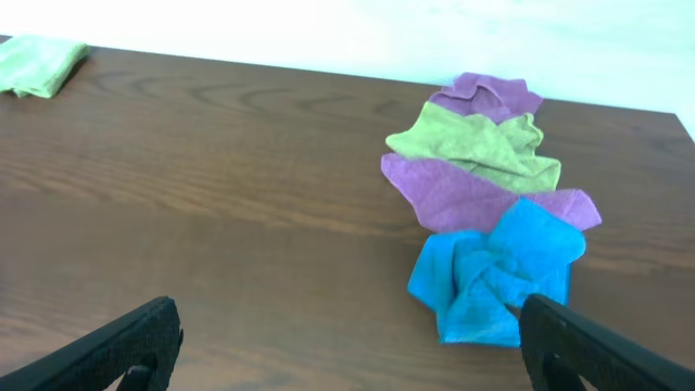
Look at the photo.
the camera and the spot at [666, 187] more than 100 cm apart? no
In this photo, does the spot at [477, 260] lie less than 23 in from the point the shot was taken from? yes
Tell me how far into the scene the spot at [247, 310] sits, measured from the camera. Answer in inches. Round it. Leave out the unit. 16
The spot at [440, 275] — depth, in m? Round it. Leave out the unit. 0.40
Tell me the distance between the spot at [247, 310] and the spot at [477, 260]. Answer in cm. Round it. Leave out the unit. 27
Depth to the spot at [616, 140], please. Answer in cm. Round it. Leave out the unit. 60
